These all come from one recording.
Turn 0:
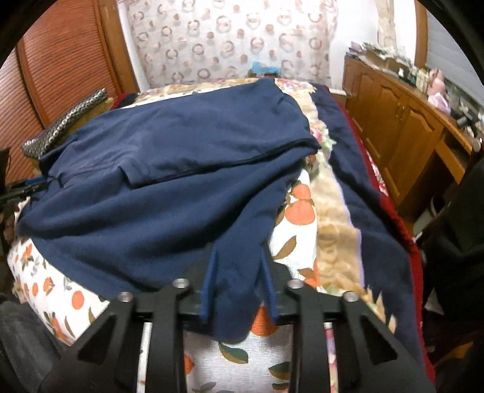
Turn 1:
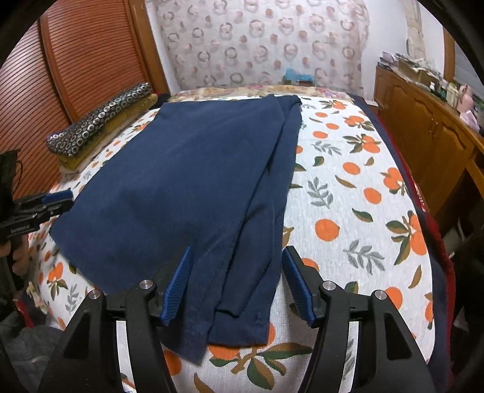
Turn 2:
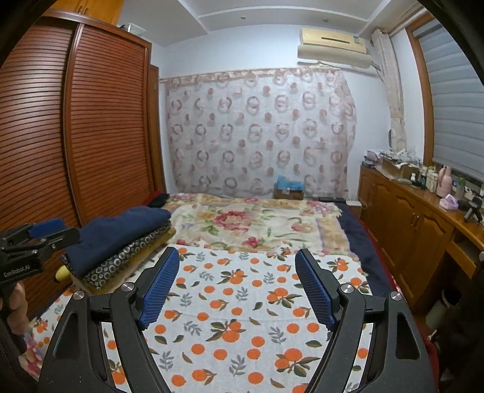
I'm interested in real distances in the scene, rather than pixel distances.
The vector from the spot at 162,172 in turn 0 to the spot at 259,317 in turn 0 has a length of 16.0 cm.
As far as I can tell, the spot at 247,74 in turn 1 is 173.5 cm from the camera.
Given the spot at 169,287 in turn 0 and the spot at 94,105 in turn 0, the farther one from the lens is the spot at 94,105 in turn 0.
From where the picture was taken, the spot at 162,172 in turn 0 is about 18.2 cm away.
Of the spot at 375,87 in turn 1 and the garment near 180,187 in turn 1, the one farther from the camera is the spot at 375,87 in turn 1.
